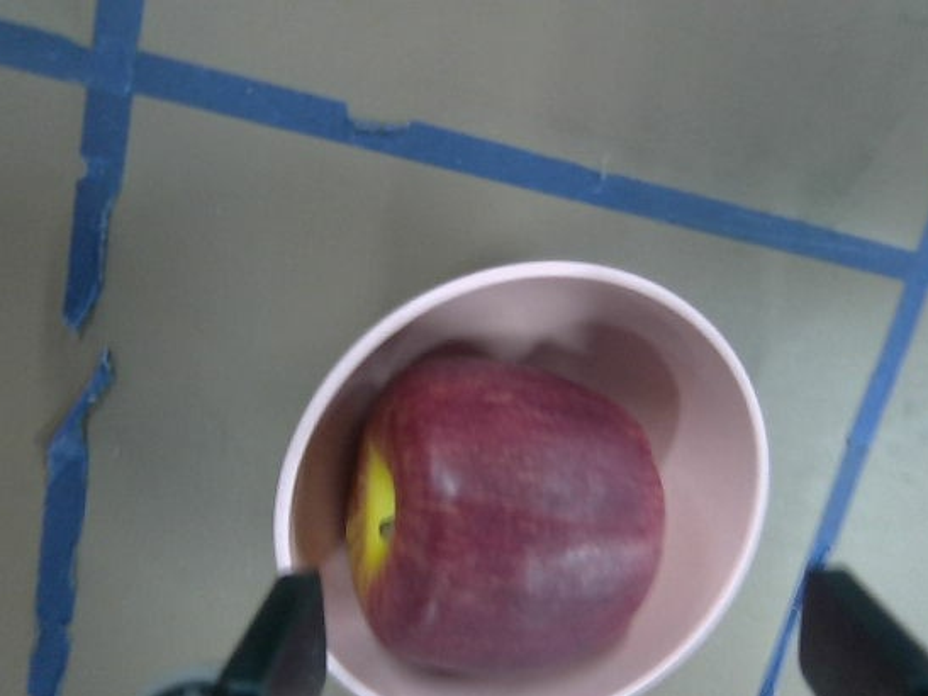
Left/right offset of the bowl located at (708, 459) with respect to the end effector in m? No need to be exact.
right: 0.04
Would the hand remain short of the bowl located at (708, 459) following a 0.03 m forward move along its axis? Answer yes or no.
yes
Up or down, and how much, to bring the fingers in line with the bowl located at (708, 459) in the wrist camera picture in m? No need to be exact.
up: 0.01
